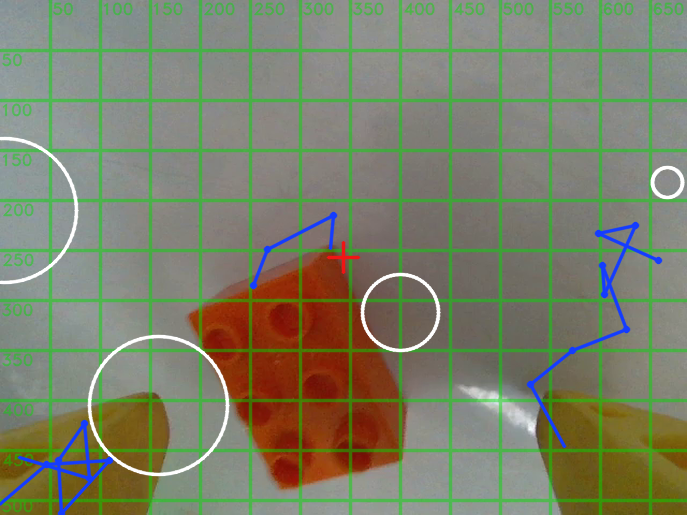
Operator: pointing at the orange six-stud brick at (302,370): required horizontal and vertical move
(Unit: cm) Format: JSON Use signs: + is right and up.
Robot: {"right_cm": -1.0, "up_cm": 1.2}
